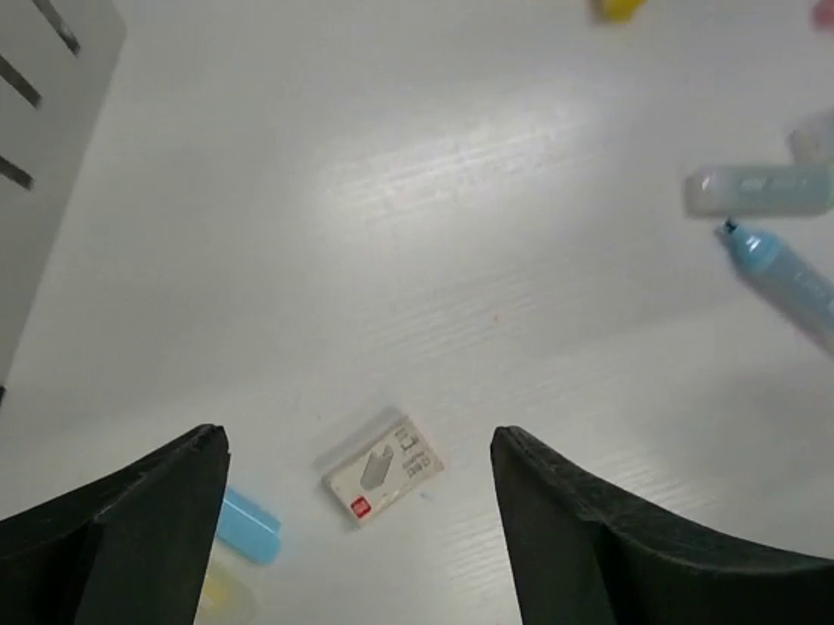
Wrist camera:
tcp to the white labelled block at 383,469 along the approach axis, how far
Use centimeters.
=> 6
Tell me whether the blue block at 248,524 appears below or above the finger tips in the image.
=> below
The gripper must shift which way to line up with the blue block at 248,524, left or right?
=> left
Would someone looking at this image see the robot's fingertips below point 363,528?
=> no
